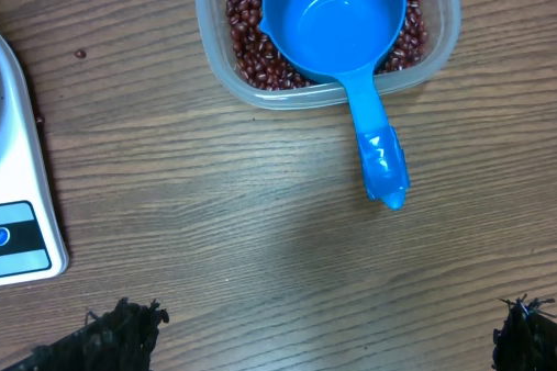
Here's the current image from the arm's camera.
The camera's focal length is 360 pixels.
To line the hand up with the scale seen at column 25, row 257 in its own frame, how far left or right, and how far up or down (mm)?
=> 234 millimetres left / 82 millimetres down.
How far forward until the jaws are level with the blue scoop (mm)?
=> 209 millimetres.
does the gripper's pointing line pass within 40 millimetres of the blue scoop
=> No.
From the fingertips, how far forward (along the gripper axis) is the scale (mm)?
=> 151 millimetres.
